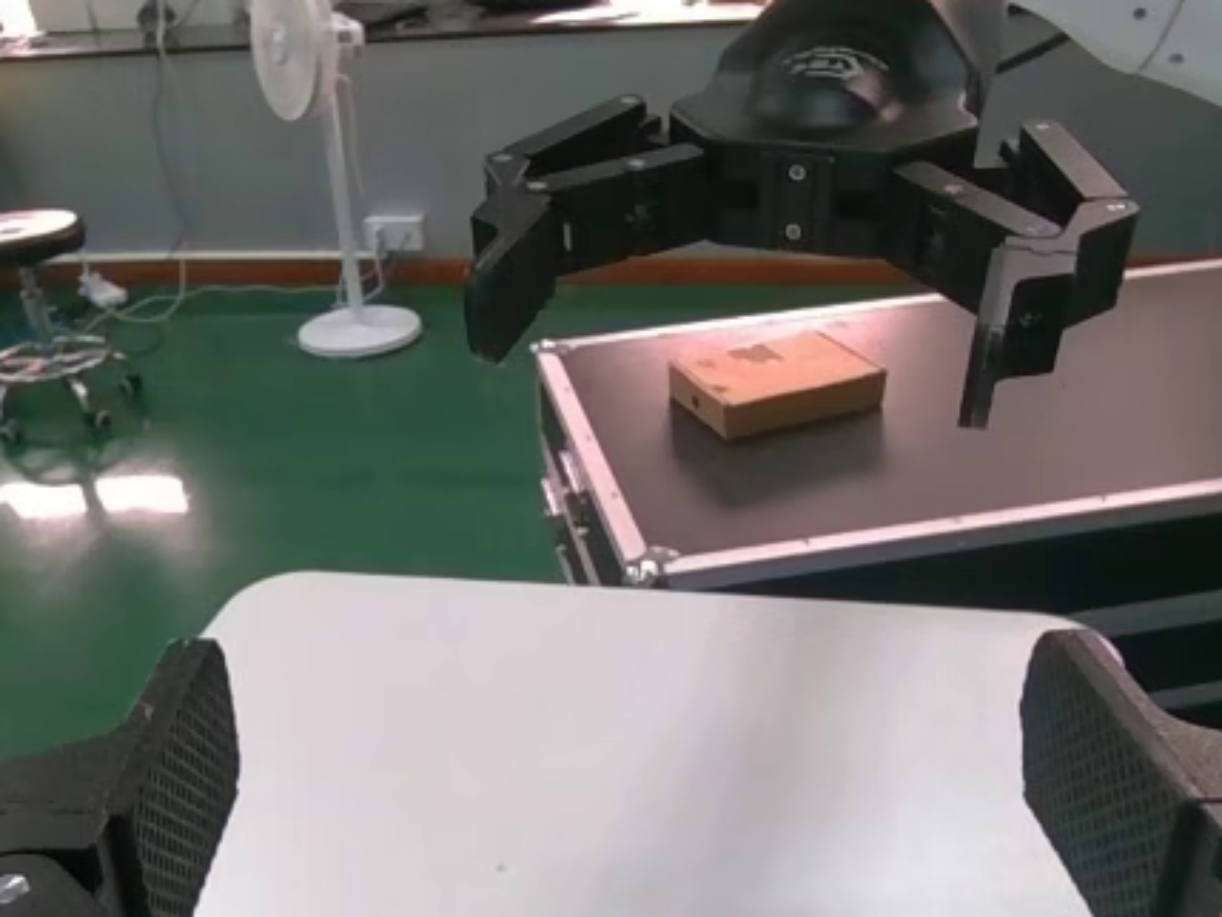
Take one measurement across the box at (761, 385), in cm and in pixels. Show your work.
True span ~ 27.0 cm
Edges: (679, 405), (868, 361)
Apparent span = sqrt((868 - 679)**2 + (405 - 361)**2) = 194 px
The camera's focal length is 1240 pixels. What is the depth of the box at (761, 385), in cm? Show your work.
Distance = focal length * true span / apparent span = 1240 * 27.0 / 194 = 172.6 cm
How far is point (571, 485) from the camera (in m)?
1.67
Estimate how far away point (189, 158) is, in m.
3.57
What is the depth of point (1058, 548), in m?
1.43
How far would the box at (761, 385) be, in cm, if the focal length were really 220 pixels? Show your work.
Distance = focal length * true span / apparent span = 220 * 27.0 / 194 = 30.6 cm
